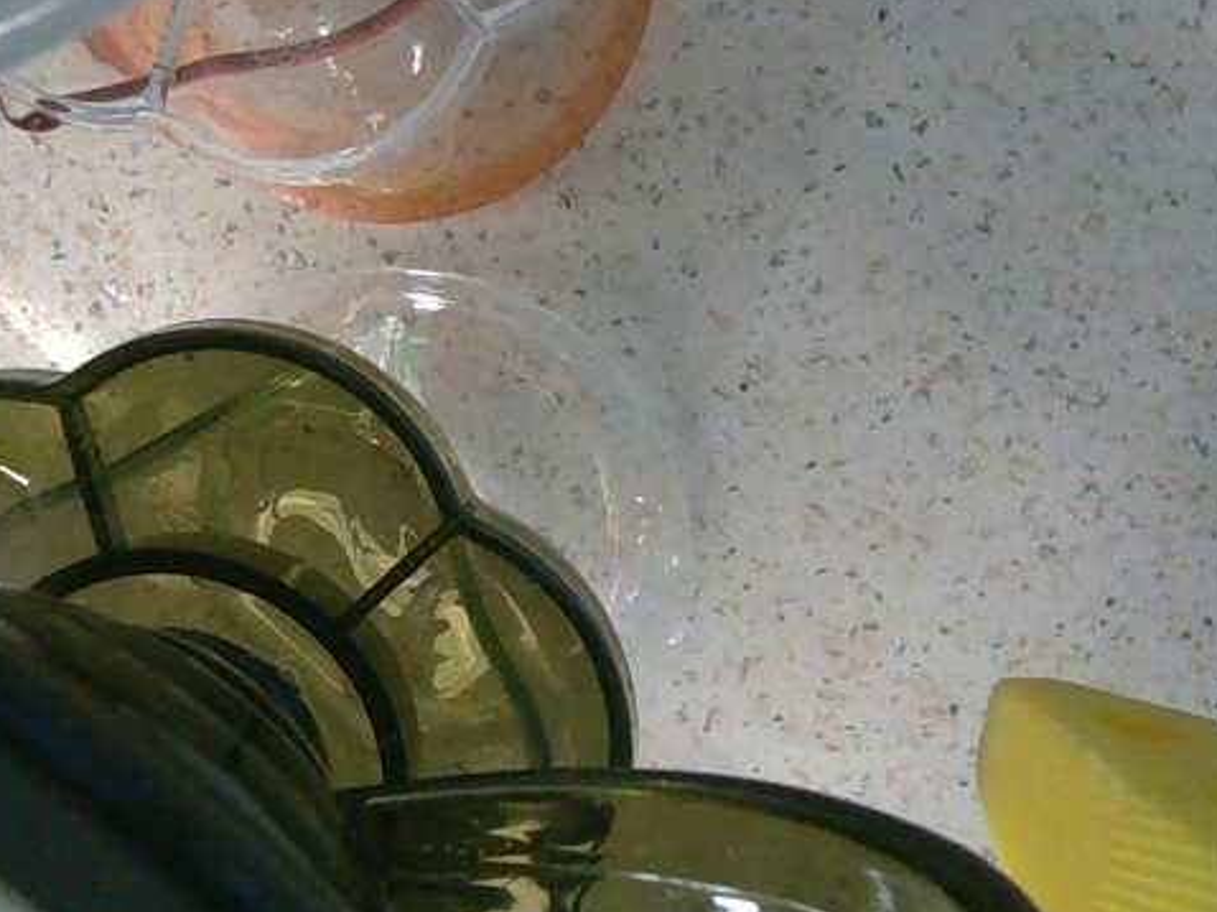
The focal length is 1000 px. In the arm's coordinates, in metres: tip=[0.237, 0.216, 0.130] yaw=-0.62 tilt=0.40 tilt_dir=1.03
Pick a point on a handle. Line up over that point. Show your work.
Handle: pixel (714, 867)
Where the gripper would land: (599, 732)
Error right in the image ≈ 0.009 m
Error up in the image ≈ 0.001 m
Image right, in the arm's axes = (cos(yaw), sin(yaw)) = (cos(-0.62), sin(-0.62)) = (0.814, -0.581)
Image up, in the arm's axes = (-sin(yaw), cos(yaw)) = (0.581, 0.814)
Move = error right × image right + error up × image up = 0.009 × (0.814, -0.581) + 0.001 × (0.581, 0.814) = (0.008, -0.004) m
Target = tip + move = (0.237, 0.216) + (0.008, -0.004) = (0.245, 0.212) m
Distance to move = √(0.008² + (-0.004)²) = 0.009 m
Lined up already (within 0.02 m)? 0.009 < 0.02, so yes
